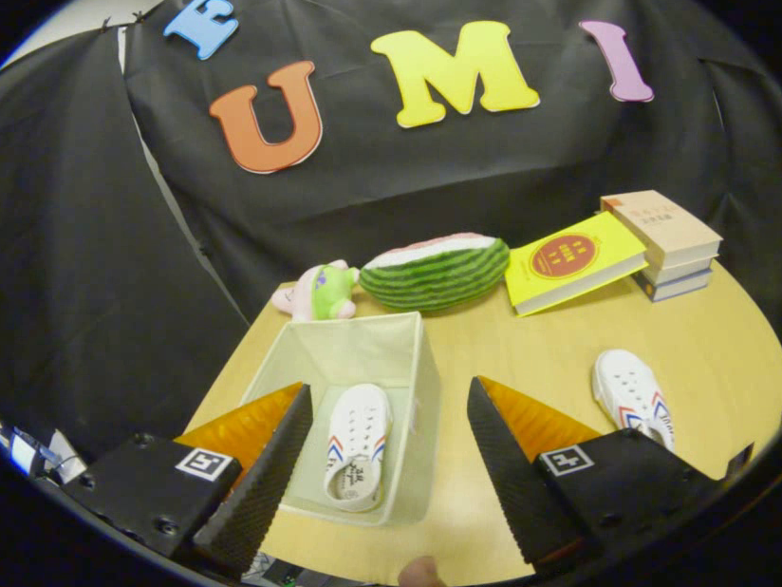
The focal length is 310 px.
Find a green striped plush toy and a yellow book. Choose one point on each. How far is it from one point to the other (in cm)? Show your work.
Green striped plush toy: at (427, 276), depth ~ 52.4 cm
Yellow book: at (587, 255), depth ~ 48.6 cm
Offset in the image plane ~ 31.2 cm
Depth offset = 52.4 - 48.6 = 3.8 cm
Distance = sqrt(offset in the image plane**2 + depth offset**2) = sqrt(31.2**2 + 3.8**2) = 31.4 cm
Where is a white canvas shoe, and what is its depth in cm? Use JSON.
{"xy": [360, 424], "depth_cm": 33.4}
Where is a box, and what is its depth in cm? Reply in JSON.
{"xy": [338, 354], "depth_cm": 39.9}
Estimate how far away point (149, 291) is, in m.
0.682
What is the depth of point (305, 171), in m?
0.720
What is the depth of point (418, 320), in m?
0.335
